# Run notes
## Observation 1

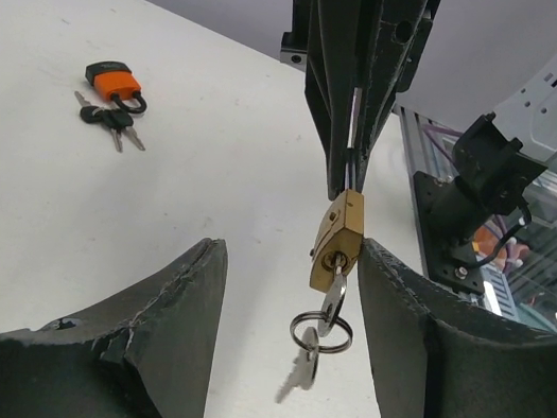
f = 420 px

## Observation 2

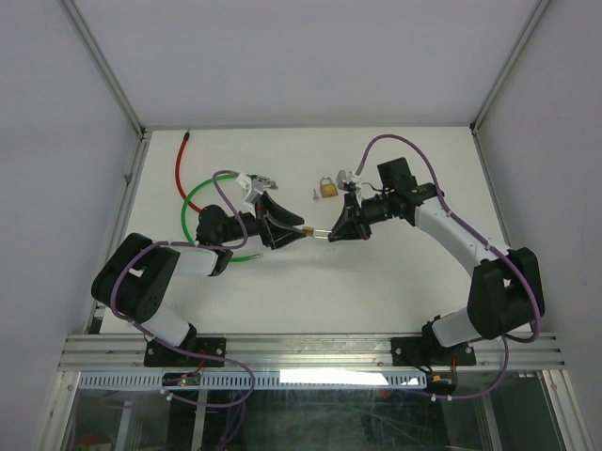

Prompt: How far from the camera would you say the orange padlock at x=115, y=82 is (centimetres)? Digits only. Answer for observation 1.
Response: 44.4

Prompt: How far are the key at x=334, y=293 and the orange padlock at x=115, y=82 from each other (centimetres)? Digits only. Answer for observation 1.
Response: 40.1

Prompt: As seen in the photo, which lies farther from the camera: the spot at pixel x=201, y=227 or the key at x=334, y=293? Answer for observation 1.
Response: spot at pixel x=201, y=227

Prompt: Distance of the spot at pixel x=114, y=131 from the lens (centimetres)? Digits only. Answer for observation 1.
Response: 41.6

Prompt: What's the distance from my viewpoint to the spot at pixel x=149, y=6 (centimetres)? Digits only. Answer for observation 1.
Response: 63.9

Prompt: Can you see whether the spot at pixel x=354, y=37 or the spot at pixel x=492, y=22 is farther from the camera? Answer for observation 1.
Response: spot at pixel x=492, y=22

